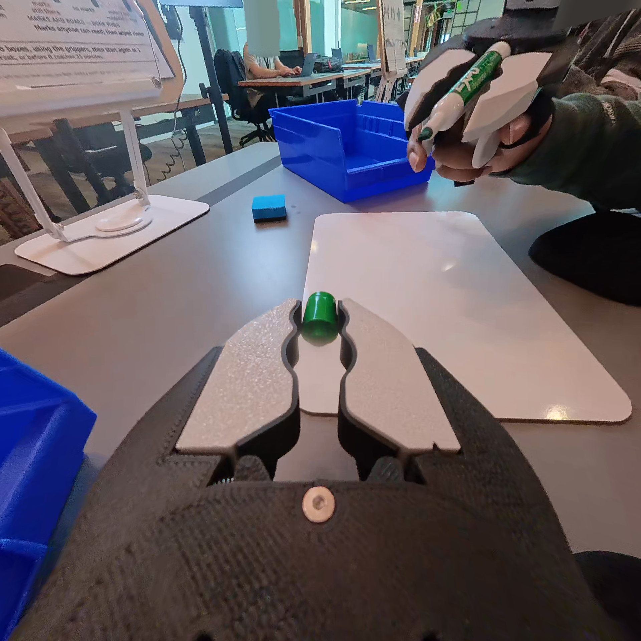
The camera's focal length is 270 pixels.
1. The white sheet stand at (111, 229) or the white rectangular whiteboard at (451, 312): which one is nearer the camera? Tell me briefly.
Looks like the white rectangular whiteboard.
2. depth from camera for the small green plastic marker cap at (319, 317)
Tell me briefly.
Somewhere near 0.124 m.
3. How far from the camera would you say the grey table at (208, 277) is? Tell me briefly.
The depth is 0.305 m.
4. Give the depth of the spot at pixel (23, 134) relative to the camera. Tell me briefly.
About 1.101 m.
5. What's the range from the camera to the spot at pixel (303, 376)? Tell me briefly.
Roughly 0.203 m from the viewpoint.
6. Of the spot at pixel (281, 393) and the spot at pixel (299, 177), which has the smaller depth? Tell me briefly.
The nearer one is the spot at pixel (281, 393).
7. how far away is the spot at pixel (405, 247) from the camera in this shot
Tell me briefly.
The camera is 0.334 m from the spot at pixel (405, 247).
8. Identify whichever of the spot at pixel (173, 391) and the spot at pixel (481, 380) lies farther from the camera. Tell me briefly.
The spot at pixel (481, 380), it's more distant.
